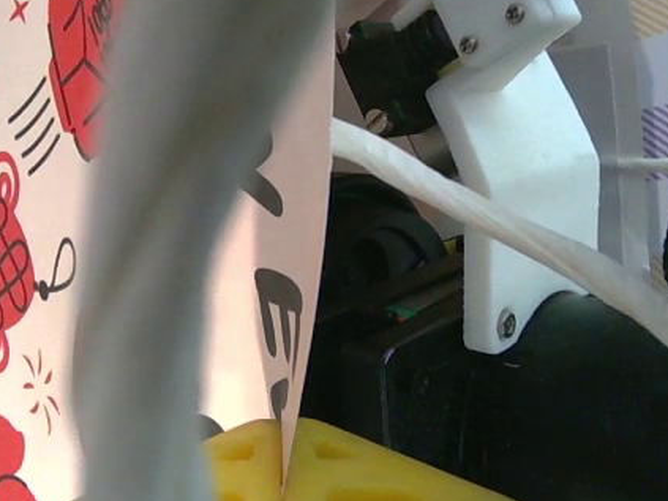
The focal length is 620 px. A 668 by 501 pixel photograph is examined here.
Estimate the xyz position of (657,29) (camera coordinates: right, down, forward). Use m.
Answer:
(0.386, -0.265, 0.759)

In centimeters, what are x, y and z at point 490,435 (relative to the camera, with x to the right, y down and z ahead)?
(3.0, 3.5, 12.3)

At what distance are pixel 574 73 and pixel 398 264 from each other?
2.042 ft

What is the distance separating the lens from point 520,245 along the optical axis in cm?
11.5

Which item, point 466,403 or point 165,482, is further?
point 466,403

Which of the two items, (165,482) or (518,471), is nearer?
(165,482)

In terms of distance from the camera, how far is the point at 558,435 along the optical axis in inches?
4.52

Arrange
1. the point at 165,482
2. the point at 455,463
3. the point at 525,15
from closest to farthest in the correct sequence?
the point at 165,482 → the point at 525,15 → the point at 455,463

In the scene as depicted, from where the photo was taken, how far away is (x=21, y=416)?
0.560 feet

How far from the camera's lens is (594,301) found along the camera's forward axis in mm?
130

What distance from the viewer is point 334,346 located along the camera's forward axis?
0.390 feet

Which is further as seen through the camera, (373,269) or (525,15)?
(373,269)

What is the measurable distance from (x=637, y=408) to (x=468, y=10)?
7.3cm

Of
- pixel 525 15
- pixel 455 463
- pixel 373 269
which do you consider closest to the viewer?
pixel 525 15

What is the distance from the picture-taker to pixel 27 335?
0.542 feet

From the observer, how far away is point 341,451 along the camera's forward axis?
81 millimetres

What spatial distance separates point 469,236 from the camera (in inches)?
4.67

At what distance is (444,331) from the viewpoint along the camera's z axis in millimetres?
119

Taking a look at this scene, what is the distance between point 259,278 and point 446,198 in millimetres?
37

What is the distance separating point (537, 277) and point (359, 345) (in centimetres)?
4.0

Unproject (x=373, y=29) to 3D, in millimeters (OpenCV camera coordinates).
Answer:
(8, -45, 125)

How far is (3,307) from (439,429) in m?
0.126

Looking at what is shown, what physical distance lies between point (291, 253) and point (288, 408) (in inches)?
0.90
